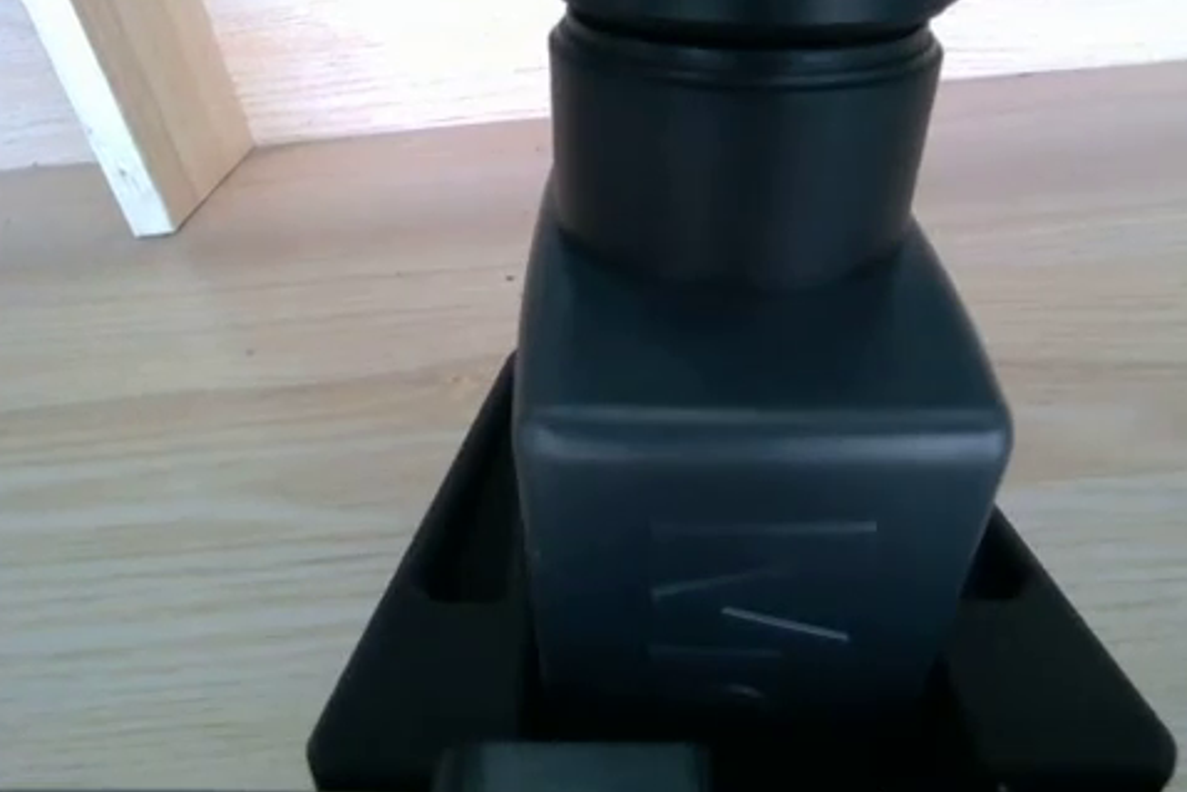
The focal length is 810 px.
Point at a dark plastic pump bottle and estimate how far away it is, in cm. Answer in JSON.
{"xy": [763, 430], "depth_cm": 6.0}
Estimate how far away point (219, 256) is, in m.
0.32
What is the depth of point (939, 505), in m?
0.06
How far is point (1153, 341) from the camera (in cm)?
22.8
